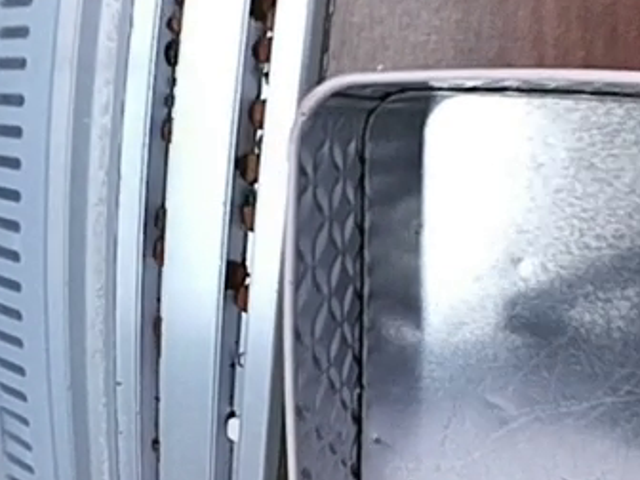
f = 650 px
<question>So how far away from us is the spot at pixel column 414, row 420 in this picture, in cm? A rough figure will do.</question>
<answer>That's 17cm.</answer>
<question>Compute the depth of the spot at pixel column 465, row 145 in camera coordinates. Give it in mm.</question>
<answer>Its depth is about 152mm.</answer>
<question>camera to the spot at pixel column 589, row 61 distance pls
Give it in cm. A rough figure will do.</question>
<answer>Its depth is about 14cm.</answer>
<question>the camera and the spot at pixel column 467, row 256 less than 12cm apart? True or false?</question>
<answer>false</answer>
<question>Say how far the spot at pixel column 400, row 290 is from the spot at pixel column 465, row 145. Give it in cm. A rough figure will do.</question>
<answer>Around 4cm.</answer>
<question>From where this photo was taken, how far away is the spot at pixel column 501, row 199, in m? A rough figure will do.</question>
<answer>Estimated at 0.15m.</answer>
